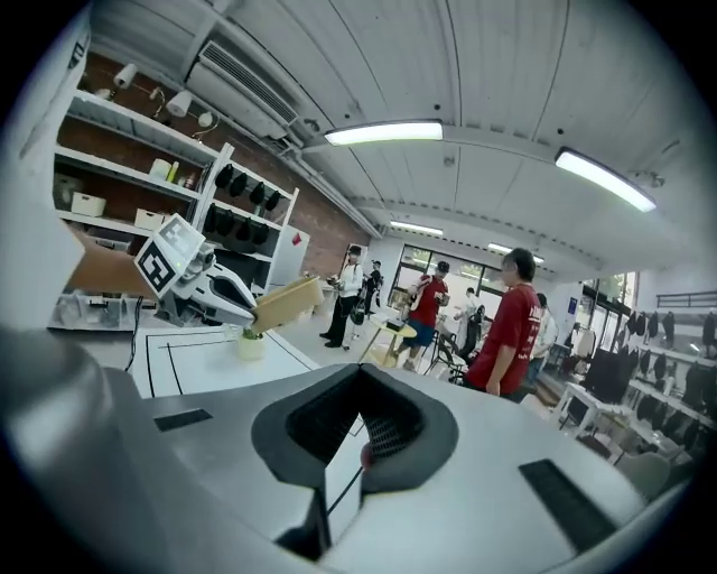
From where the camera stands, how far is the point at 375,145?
1.983m

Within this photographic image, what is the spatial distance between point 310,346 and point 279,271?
120.8 centimetres

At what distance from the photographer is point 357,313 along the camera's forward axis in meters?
2.594

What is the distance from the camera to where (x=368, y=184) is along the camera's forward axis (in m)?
3.176

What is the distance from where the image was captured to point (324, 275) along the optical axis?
4245mm

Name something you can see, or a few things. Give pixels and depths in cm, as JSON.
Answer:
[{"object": "container", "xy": [285, 303], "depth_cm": 26.4}]

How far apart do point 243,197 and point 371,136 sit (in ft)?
6.223

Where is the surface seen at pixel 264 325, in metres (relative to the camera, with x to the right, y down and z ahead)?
(-0.154, 0.070, 0.251)

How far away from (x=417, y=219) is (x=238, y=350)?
4.419m

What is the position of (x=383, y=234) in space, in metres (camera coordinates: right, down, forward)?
(0.757, -1.487, 5.123)

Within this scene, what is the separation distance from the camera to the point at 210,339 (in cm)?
53.6

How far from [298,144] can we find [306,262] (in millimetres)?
2293

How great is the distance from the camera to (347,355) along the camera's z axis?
2.413m

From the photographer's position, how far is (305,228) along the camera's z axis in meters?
3.308

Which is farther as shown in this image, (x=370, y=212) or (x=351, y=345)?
(x=370, y=212)

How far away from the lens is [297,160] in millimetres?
2201

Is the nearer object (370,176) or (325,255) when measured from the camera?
(370,176)

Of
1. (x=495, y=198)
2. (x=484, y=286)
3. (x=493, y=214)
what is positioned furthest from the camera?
(x=484, y=286)
